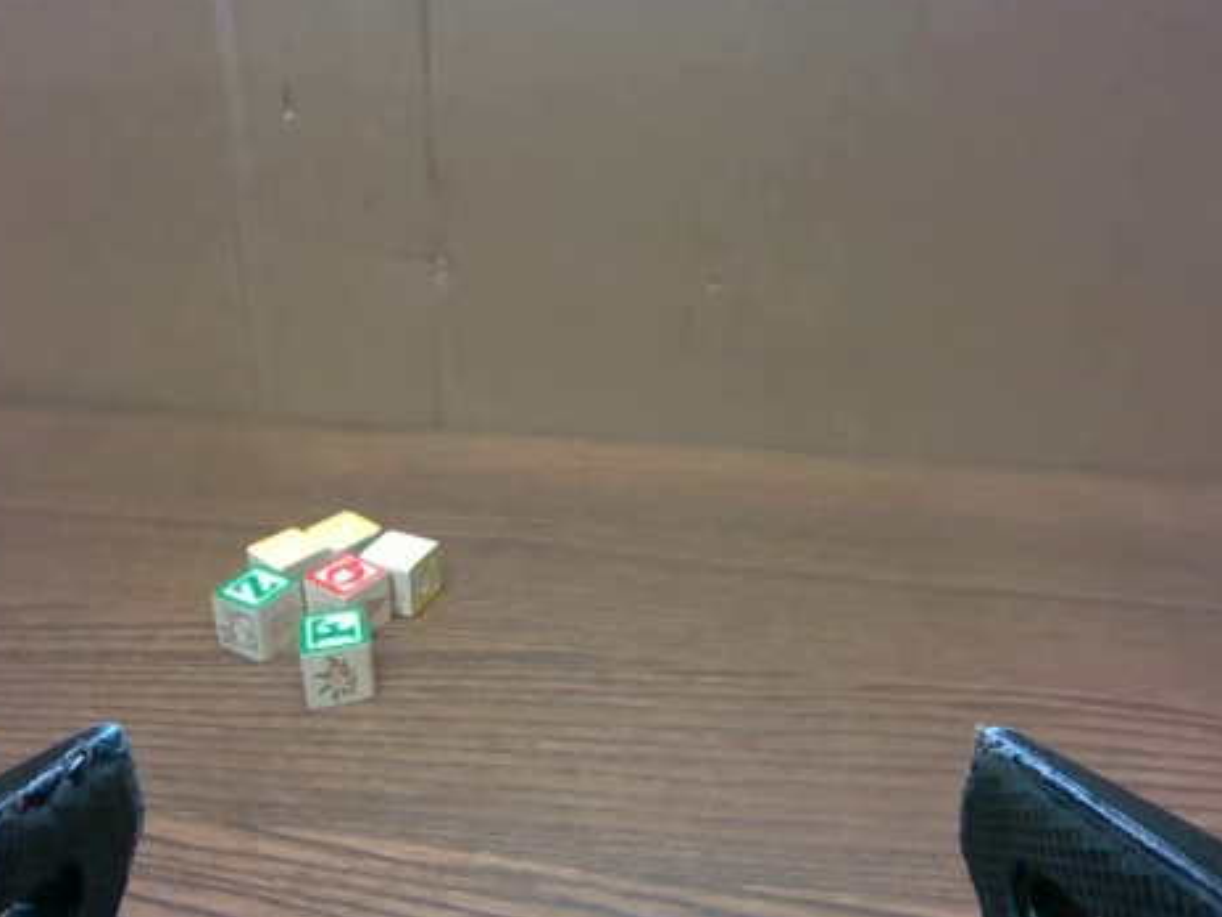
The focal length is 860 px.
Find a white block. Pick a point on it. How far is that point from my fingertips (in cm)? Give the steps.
Where the fingertips would meet: at (543, 773), depth ≈ 9.5 cm
White block: at (256, 599), depth ≈ 39.5 cm
Forward = object depth − fingertip depth = 39.5 − 9.5 = 30.0 cm
Right of the fingertips ≈ -13.4 cm
Down from the fingertips ≈ 3.0 cm
Total distance = √(forward² + right² + down²) = √(30.0² + (-13.4)² + 3.0²) = 33.0 cm
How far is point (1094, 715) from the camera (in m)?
0.367
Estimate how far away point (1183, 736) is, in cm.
35.5
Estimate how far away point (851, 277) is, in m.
0.562
